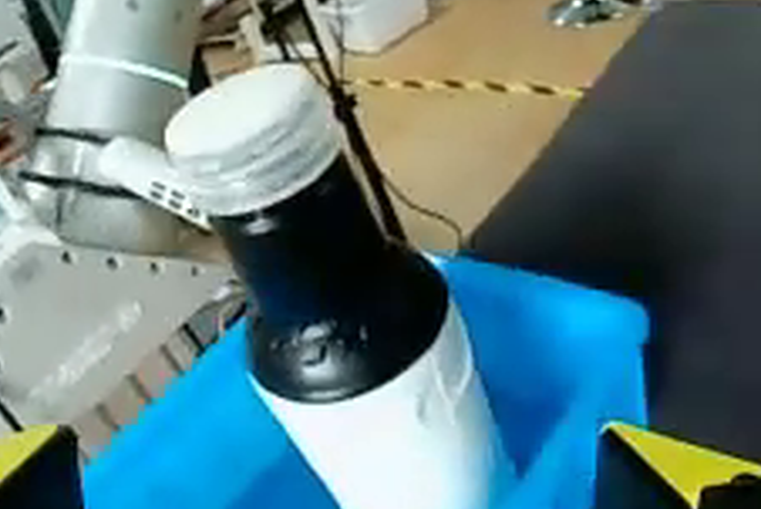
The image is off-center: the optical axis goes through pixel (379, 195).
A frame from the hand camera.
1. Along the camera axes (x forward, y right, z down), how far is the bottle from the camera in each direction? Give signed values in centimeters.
(19.0, 0.0, 5.1)
